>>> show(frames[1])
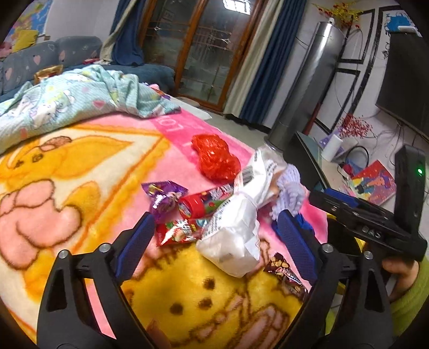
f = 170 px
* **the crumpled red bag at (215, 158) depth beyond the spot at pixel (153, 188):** 6 cm
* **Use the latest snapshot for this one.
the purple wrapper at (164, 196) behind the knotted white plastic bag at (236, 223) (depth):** 5 cm
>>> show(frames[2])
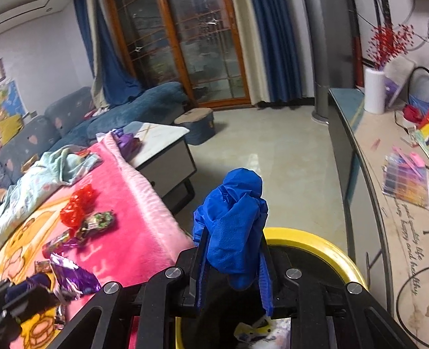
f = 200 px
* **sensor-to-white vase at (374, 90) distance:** 60 cm
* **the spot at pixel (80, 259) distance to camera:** 28 cm
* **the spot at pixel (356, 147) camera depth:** 53 cm
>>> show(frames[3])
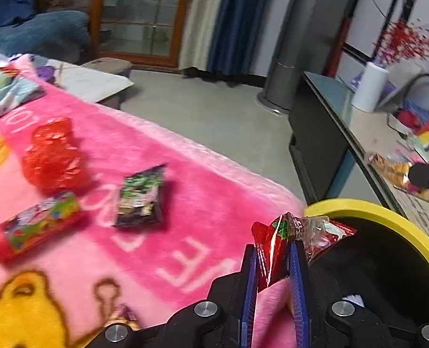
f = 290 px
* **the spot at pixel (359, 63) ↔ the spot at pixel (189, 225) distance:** 169 cm
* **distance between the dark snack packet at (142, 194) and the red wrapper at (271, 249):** 17 cm
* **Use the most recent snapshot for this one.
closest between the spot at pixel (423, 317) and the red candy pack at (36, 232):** The red candy pack at (36, 232)
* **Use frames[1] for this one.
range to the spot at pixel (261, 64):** 161 cm
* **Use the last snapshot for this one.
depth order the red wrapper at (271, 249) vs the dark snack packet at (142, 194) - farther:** The dark snack packet
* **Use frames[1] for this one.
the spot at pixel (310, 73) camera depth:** 134 cm
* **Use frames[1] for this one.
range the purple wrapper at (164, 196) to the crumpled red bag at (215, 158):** 11 cm
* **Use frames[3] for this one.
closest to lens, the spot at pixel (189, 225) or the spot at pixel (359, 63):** The spot at pixel (189, 225)
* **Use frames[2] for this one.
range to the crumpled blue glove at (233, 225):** 10 cm
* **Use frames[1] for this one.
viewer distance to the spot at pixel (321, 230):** 25 cm
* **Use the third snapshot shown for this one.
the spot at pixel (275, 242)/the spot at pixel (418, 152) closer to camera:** The spot at pixel (275, 242)
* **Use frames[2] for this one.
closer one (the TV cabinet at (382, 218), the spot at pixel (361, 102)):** The TV cabinet at (382, 218)
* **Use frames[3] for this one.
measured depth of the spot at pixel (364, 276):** 45 cm
